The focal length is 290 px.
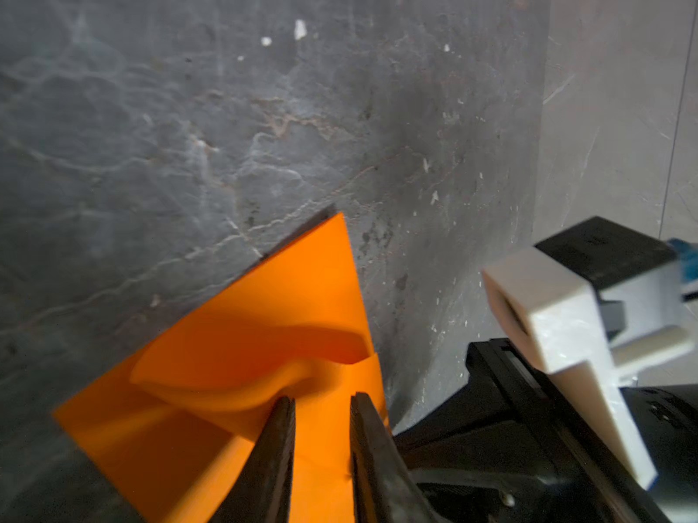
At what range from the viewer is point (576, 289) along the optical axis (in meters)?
0.096

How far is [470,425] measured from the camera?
145 mm

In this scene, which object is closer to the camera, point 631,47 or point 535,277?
point 535,277

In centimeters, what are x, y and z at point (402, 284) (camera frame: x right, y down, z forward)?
(3.0, 1.2, 17.6)

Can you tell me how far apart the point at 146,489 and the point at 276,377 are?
41mm

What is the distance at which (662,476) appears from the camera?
131 millimetres

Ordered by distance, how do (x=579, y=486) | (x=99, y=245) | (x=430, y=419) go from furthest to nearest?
(x=430, y=419) > (x=579, y=486) > (x=99, y=245)

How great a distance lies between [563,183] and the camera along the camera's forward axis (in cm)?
61.6

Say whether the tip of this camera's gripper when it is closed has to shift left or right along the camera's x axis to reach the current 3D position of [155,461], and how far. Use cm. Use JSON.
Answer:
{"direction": "left", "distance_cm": 4.0}

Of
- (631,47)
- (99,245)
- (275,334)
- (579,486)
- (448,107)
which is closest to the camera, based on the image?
(99,245)

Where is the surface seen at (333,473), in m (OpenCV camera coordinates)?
(-0.007, 0.089, 0.135)

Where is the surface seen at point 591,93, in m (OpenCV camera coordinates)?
(0.440, -0.289, 0.561)

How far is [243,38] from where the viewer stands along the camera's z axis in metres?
0.078

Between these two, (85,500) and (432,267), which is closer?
(85,500)

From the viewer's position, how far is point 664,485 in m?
0.130

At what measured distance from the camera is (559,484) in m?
0.122

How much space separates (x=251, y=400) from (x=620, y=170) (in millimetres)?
732

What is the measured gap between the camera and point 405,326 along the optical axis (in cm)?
18.5

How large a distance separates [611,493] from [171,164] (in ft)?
0.592

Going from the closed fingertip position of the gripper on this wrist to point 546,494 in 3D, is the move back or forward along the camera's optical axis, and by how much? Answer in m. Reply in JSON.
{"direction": "forward", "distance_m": 0.029}

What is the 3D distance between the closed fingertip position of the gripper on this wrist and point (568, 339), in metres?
0.082

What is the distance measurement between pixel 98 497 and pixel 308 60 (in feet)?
0.421

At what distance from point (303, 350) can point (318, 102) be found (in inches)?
3.39

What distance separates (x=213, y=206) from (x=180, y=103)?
0.98 inches

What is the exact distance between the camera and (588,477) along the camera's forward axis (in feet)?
0.406

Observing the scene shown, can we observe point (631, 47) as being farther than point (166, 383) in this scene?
Yes

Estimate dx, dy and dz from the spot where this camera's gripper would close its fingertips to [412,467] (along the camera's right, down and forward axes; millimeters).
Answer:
(37, 39, 41)
